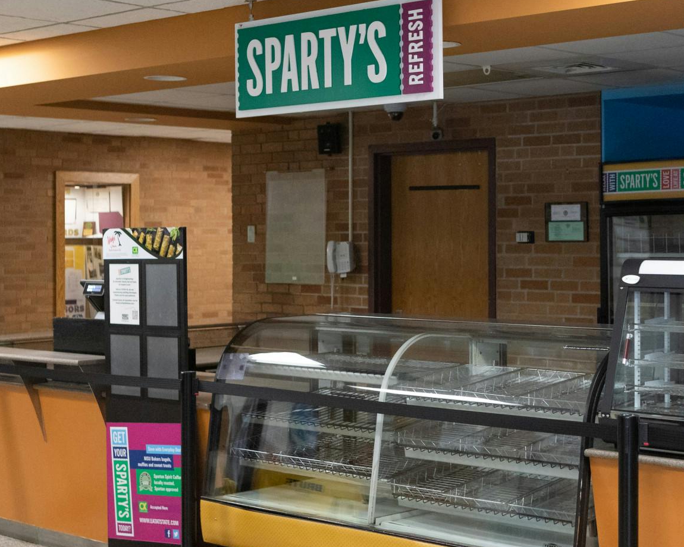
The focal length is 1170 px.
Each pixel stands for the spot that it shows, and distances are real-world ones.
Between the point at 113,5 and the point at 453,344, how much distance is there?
204 cm

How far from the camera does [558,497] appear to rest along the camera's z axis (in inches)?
152

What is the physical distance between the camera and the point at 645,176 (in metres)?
6.22

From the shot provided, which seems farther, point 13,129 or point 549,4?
point 13,129

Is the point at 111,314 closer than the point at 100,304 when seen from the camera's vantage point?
Yes

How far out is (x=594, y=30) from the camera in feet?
13.8

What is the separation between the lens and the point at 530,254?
7077 millimetres

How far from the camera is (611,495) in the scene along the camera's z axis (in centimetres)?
349

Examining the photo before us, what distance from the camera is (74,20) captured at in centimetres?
518

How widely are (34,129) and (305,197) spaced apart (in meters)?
2.68

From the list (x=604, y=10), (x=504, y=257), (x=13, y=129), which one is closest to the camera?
(x=604, y=10)

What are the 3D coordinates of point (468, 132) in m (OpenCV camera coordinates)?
(0.80, -0.89, 7.34)

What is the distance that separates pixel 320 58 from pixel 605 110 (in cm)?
287

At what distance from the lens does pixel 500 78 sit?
6.24 metres

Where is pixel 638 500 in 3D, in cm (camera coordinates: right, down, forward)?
(87, 67, 342)

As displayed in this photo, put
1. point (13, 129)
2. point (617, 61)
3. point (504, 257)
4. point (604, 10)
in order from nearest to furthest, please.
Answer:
point (604, 10) → point (617, 61) → point (504, 257) → point (13, 129)

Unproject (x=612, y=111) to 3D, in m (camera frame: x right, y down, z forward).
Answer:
(1.57, -0.94, 6.74)

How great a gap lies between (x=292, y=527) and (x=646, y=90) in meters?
3.68

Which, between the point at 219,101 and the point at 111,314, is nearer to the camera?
the point at 111,314

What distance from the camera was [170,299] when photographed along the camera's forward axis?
4.71 m

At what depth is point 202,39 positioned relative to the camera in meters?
4.99

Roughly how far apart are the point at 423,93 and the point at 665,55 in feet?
6.75

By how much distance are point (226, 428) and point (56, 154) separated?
18.4 ft
